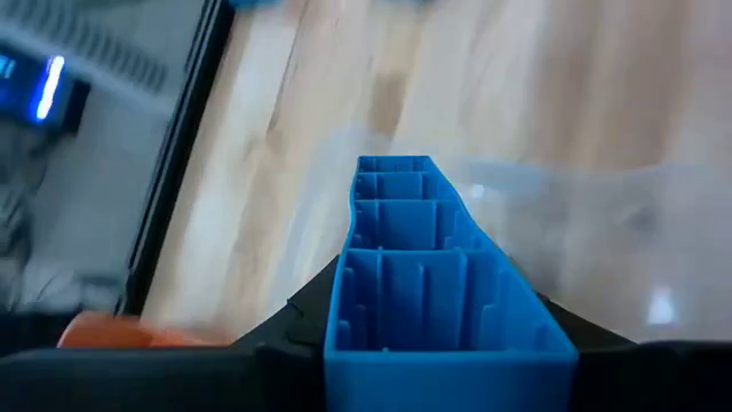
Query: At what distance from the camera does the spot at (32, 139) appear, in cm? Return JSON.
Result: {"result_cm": 226.6}
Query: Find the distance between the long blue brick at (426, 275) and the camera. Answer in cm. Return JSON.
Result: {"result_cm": 8.7}
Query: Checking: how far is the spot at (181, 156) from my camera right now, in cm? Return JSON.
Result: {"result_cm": 38.2}
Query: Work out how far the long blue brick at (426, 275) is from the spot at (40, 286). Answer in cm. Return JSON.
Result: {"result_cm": 266.3}
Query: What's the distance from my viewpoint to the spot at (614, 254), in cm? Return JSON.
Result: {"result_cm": 21.3}
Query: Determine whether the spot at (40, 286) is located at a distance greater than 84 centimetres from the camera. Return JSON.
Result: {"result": true}
